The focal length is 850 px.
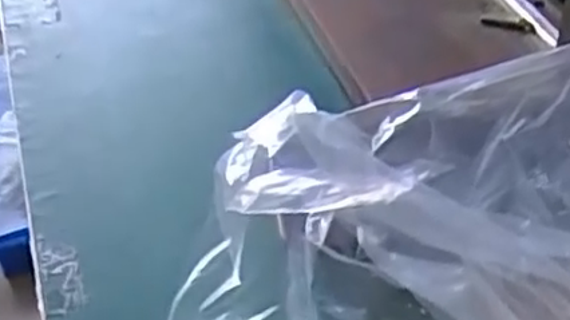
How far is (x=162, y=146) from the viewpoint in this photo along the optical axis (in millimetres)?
496

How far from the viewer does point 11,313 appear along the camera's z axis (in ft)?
4.511

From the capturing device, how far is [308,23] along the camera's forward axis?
1.777ft

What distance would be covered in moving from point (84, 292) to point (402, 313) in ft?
0.641

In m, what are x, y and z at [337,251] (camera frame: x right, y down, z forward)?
(0.017, 0.029, 0.271)

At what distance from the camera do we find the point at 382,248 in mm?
267

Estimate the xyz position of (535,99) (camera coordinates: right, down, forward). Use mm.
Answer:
(72, -17, 241)

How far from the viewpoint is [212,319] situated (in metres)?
0.304

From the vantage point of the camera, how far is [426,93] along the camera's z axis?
24.2cm

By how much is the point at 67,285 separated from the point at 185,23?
0.230 metres

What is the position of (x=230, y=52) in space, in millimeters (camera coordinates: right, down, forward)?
(-35, -69, 546)

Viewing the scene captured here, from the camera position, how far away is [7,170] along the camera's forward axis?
1.372 m

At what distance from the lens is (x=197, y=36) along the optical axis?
0.560 m

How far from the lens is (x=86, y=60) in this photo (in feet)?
1.789
